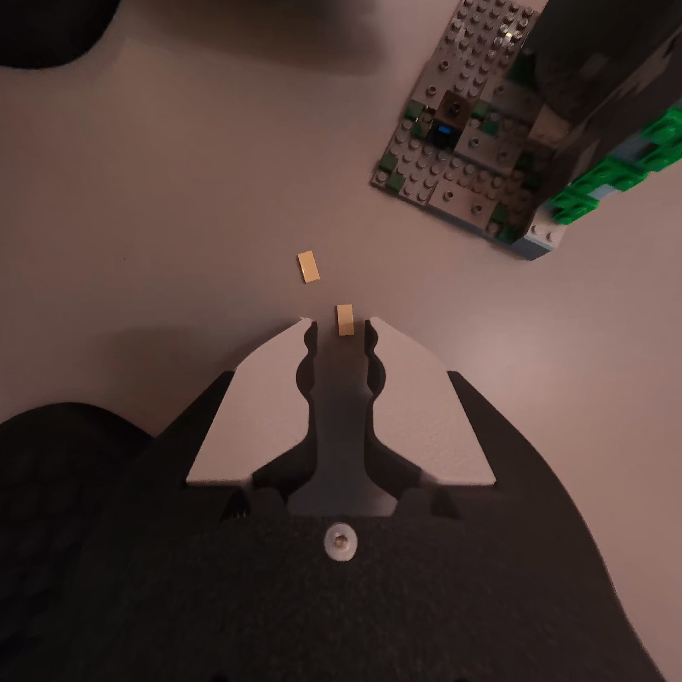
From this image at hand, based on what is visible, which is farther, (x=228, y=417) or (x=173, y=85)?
(x=173, y=85)

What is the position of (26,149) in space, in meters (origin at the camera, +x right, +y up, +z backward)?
(-0.172, 0.105, -0.157)

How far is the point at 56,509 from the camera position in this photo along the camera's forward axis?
12.7 cm

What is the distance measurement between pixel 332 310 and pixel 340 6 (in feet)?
0.571

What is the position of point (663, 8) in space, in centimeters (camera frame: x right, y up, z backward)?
(13.0, 13.4, -11.5)

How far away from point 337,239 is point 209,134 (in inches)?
3.64

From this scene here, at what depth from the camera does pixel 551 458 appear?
0.147 m

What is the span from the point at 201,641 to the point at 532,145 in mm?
221

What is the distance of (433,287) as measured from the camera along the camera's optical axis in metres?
0.153

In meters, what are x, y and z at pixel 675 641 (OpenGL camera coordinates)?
(0.166, -0.149, -0.142)

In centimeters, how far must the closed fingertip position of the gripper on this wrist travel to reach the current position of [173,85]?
16.4

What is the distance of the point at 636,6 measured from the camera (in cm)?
12.2

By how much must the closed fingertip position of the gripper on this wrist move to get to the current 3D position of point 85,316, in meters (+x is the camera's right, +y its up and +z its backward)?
(-0.135, 0.005, -0.007)

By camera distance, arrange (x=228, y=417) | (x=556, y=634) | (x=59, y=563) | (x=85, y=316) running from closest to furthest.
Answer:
(x=556, y=634) → (x=228, y=417) → (x=59, y=563) → (x=85, y=316)

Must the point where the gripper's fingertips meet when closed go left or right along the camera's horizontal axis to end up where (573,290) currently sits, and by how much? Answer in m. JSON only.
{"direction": "right", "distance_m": 0.124}

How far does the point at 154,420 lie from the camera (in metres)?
0.148

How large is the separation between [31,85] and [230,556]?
26.0cm

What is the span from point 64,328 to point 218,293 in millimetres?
83

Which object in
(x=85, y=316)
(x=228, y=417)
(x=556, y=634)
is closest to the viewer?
(x=556, y=634)

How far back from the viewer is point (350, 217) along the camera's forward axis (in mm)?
155

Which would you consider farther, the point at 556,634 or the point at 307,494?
the point at 307,494

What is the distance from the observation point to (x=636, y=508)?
14.6cm

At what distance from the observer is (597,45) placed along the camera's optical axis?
0.451ft

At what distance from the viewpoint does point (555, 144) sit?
15.0 centimetres

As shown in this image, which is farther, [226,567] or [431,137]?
[431,137]

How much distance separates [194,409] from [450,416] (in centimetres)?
7.1

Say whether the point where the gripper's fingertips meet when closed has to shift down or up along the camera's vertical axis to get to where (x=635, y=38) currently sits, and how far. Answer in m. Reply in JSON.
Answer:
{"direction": "up", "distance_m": 0.125}
